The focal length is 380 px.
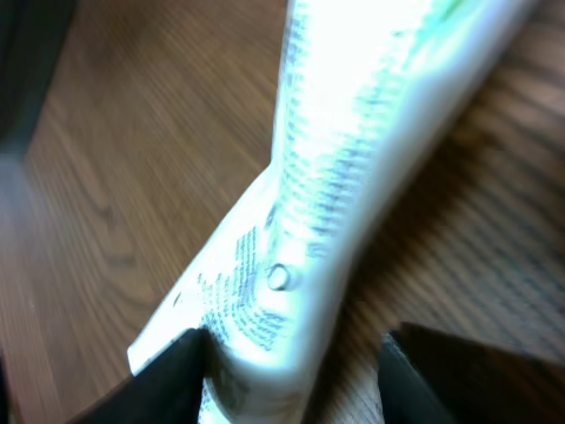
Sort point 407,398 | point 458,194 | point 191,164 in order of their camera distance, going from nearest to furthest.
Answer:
1. point 407,398
2. point 458,194
3. point 191,164

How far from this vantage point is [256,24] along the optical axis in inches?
5.86

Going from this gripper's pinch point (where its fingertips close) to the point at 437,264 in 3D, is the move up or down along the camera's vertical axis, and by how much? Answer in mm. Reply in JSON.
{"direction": "up", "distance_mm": 21}

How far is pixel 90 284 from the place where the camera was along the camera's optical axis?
222 millimetres

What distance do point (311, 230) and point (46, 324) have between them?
248mm

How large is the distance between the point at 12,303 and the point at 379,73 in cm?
34.5

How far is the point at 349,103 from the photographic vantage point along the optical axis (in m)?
0.082

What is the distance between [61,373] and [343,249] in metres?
0.229

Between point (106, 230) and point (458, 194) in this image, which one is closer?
point (458, 194)

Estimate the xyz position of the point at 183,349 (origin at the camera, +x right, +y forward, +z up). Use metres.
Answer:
(-0.021, 0.081, -0.029)

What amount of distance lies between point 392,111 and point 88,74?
23.2cm

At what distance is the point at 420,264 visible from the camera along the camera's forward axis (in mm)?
100

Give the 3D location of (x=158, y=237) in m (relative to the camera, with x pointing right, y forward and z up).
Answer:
(-0.058, 0.181, -0.012)

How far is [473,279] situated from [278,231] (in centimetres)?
4.9

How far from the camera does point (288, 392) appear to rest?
0.100 m

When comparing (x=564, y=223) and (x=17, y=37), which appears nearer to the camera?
(x=564, y=223)

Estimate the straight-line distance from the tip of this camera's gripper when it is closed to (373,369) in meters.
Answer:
0.028

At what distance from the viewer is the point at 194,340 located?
0.284 feet

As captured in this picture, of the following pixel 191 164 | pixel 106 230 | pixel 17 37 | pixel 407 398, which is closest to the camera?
pixel 407 398

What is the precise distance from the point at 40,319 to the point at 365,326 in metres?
0.252

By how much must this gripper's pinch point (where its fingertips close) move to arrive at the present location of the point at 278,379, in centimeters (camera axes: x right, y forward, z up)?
(-0.3, 0.3, -0.9)

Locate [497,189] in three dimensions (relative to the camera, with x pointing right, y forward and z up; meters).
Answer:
(0.051, 0.090, 0.006)

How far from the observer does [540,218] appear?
3.28 inches

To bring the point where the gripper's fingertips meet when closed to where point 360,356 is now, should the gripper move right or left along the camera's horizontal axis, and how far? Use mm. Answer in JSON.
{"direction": "right", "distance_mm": 20}

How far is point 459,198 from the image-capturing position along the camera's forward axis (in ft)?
0.311

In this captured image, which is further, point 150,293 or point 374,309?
point 150,293

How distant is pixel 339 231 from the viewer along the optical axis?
9.0 centimetres
